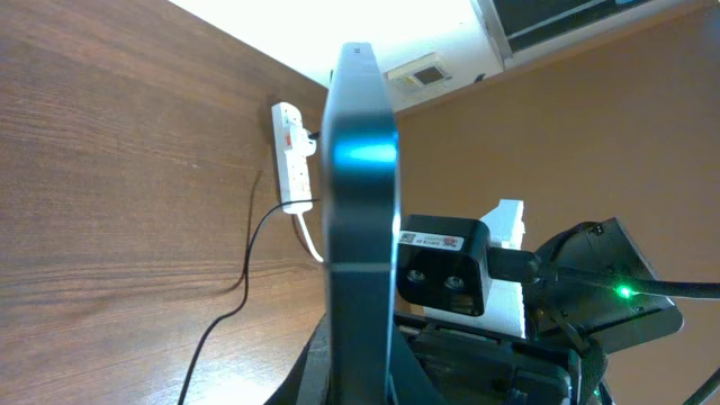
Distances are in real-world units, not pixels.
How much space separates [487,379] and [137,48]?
0.55m

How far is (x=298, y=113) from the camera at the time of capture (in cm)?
71.6

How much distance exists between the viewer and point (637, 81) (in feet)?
2.61

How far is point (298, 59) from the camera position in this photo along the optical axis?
74.6cm

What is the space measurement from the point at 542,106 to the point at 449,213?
35.2 centimetres

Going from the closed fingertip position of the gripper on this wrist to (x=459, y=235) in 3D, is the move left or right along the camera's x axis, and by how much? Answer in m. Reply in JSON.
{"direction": "right", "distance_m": 0.044}

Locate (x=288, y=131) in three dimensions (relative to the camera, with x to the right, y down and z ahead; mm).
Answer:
(-129, -129, 655)

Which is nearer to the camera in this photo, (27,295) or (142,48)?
(27,295)

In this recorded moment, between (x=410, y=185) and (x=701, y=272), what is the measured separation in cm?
66.7

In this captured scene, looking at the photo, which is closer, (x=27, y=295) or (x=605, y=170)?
(x=27, y=295)

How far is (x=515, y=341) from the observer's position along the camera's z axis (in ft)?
0.58

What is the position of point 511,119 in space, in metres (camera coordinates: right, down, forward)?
(0.386, -0.214, 0.935)

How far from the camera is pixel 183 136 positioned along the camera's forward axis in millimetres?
513

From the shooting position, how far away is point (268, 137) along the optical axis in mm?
667

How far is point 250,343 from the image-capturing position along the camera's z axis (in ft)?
1.76

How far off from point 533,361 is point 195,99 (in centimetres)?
54.9

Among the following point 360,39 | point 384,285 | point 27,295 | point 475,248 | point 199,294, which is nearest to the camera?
point 384,285

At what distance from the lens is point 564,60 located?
87.7 centimetres

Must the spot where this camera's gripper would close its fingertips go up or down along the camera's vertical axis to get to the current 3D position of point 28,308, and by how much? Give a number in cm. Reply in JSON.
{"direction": "down", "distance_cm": 6.4}

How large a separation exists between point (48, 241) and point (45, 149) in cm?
9.5

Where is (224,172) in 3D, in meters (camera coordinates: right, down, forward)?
(-0.210, -0.047, 0.563)

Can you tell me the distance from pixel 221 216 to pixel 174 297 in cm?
13.3

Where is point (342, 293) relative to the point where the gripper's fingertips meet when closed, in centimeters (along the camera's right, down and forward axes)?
(-0.2, -2.0, -3.8)

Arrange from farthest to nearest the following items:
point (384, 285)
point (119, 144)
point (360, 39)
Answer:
point (360, 39) > point (119, 144) > point (384, 285)

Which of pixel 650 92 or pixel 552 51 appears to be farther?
pixel 552 51

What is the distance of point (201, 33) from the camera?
0.58m

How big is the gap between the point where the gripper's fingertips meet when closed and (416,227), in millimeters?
84
